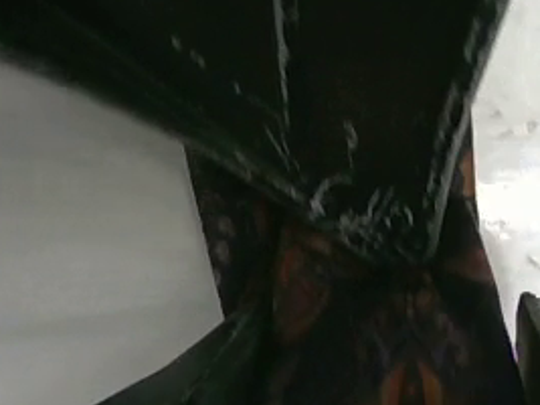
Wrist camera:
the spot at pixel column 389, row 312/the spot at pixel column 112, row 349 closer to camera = the spot at pixel column 389, row 312
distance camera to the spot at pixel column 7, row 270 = 156 mm
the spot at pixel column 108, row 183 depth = 151 mm
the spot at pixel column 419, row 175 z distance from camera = 114 mm
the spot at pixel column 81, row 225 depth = 153 mm
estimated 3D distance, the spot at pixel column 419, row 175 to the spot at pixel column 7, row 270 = 83 mm
